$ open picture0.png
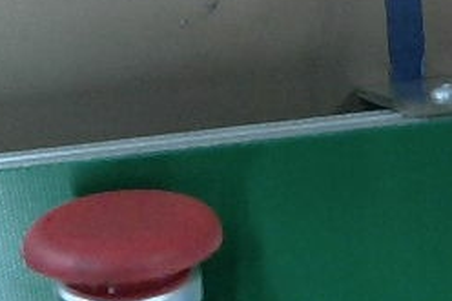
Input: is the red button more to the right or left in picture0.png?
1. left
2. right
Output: 1
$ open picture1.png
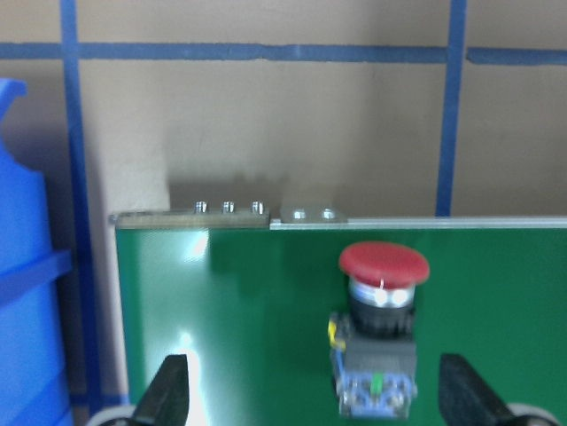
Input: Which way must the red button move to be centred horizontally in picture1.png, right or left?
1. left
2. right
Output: 1
